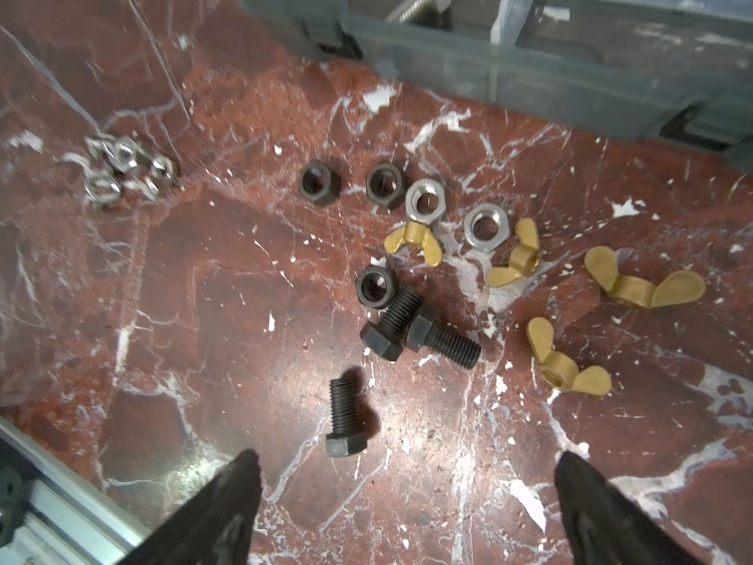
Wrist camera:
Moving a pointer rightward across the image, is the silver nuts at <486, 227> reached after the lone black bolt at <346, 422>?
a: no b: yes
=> b: yes
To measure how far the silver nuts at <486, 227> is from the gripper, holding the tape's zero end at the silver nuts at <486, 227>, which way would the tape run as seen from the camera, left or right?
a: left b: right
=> a: left
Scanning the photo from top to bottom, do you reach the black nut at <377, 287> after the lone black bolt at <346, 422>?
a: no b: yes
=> a: no
